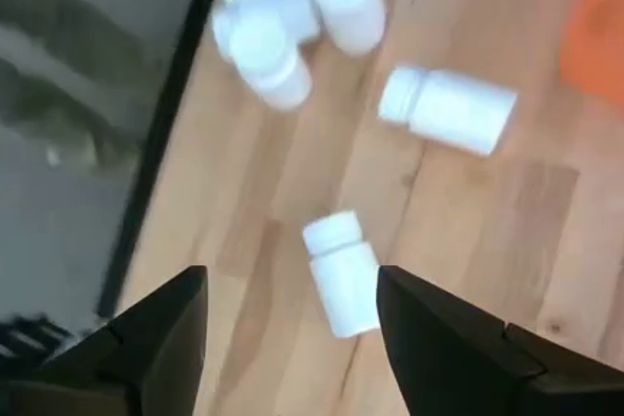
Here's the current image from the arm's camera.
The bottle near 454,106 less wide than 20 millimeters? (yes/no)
no

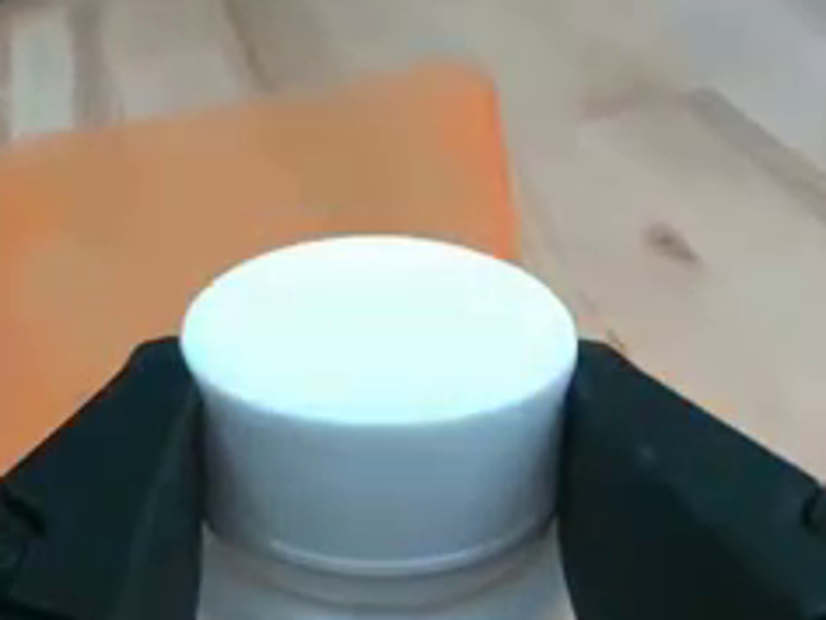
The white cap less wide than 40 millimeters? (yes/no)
yes

